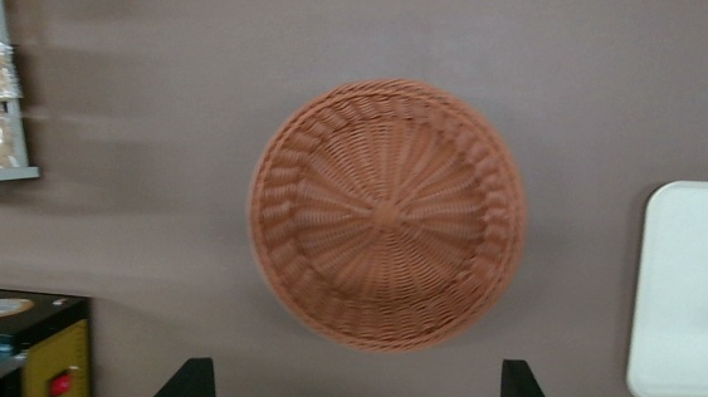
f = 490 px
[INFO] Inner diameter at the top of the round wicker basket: 27.3 cm
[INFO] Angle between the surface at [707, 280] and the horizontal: 0°
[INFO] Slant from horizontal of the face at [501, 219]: 56°
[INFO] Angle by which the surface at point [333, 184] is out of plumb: 89°
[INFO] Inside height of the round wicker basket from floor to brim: 4.9 cm
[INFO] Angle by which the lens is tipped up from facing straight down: 11°
